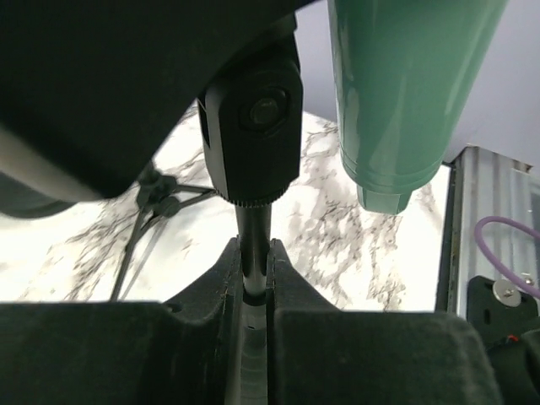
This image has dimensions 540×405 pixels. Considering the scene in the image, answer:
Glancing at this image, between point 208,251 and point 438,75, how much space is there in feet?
0.955

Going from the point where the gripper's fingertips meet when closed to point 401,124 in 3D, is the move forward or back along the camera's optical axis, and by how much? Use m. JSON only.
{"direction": "back", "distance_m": 0.066}

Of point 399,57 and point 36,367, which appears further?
point 399,57

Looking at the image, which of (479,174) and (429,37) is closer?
(429,37)

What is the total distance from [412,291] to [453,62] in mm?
317

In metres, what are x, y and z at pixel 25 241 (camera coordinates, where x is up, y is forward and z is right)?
(-0.034, 0.314, -0.237)

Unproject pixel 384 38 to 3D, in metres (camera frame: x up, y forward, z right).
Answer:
(0.035, 0.068, 0.023)

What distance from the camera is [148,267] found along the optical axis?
0.318m

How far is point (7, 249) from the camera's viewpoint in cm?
30.7

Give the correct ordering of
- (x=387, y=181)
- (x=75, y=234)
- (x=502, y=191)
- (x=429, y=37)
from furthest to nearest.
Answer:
1. (x=502, y=191)
2. (x=75, y=234)
3. (x=387, y=181)
4. (x=429, y=37)

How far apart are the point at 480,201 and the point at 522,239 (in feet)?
0.209

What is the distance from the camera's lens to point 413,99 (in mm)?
76

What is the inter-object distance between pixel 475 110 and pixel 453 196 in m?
0.116

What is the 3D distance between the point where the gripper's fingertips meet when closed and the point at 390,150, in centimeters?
7.8

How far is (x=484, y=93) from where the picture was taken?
15.90 inches

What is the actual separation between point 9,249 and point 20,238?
1.3 cm

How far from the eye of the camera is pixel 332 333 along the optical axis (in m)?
0.032

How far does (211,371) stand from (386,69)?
2.92 inches

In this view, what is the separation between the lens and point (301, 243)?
1.165ft

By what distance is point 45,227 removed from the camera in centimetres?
32.4

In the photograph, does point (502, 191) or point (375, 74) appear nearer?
point (375, 74)

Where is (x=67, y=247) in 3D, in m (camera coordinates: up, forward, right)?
(-0.040, 0.317, -0.198)

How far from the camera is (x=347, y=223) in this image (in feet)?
1.238

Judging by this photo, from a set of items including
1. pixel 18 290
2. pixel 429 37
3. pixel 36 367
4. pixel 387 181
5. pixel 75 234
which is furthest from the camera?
pixel 75 234

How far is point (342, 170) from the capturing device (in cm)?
41.8

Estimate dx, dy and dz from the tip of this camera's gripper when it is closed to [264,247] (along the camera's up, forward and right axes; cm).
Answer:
(0.5, -3.9, 0.4)

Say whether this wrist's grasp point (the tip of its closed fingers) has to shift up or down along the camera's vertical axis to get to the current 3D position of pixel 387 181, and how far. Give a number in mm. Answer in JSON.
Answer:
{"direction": "up", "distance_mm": 27}
